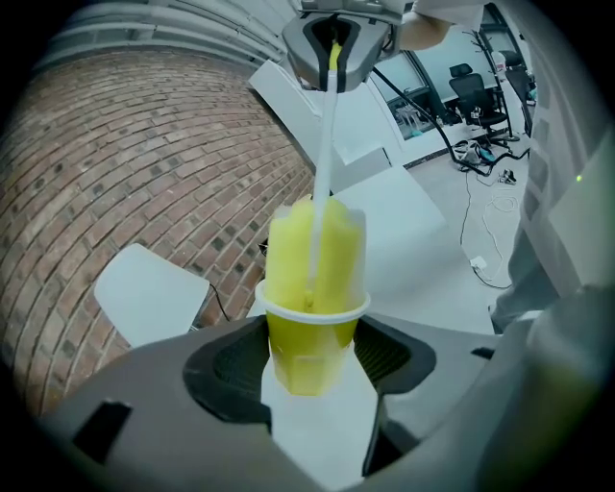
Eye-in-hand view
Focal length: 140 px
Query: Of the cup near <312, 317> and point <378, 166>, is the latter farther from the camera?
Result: yes
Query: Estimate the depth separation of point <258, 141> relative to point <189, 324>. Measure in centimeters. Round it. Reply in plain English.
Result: Looks like 64 cm.
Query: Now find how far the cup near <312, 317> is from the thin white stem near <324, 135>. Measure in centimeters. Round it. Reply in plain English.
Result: I get 9 cm.
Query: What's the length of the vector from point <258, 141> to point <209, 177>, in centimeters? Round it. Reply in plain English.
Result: Straight line: 51 cm.
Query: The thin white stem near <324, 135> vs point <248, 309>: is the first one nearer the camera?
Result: yes
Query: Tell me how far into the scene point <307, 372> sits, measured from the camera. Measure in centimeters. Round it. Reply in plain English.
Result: 7 cm or so.
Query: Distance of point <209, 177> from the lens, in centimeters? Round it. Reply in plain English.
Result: Its depth is about 50 cm.
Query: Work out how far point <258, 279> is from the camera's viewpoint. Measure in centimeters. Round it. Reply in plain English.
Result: Somewhere near 56 cm.
